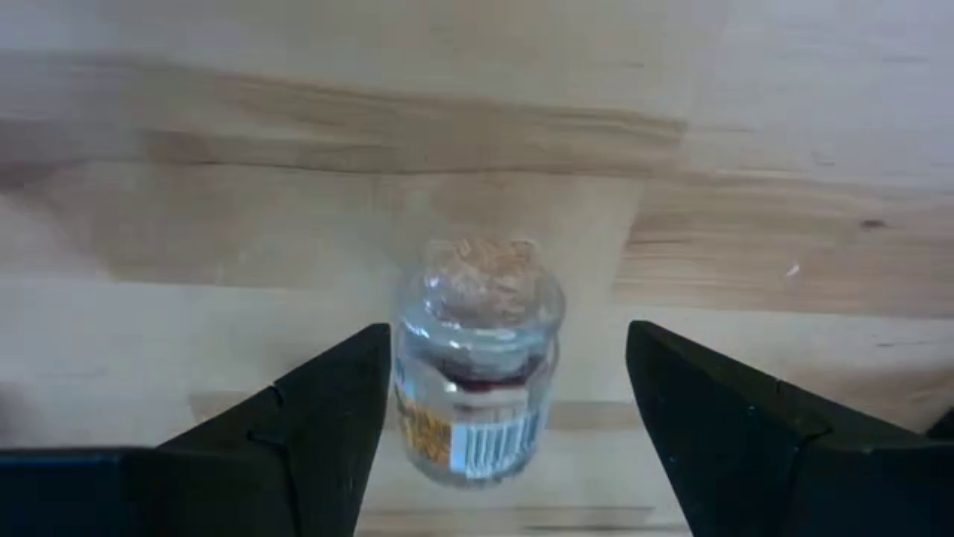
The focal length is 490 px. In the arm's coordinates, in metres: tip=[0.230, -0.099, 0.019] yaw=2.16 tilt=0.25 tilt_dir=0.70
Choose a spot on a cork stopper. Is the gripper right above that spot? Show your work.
Cork stopper: at (486, 275)
Going straight down, the gripper lands at: (520, 346)
Gap right in the image ≈ -0.007 m
Gap up in the image ≈ 0.016 m
Image right, in the arm's axes = (cos(yaw), sin(yaw)) = (cos(2.16), sin(2.16)) = (-0.556, 0.831)
Image up, in the arm's axes = (-sin(yaw), cos(yaw)) = (-0.831, -0.556)
Move = gap right · image right + gap up · image up = -0.007 · (-0.556, 0.831) + 0.016 · (-0.831, -0.556) = (-0.009, -0.015) m
New position = tip + move = (0.230, -0.099) + (-0.009, -0.015) = (0.221, -0.114) m
Distance to move = √((-0.009)² + (-0.015)²) = 0.017 m
Lined up (within 0.02 m)? 0.017 < 0.02, so yes
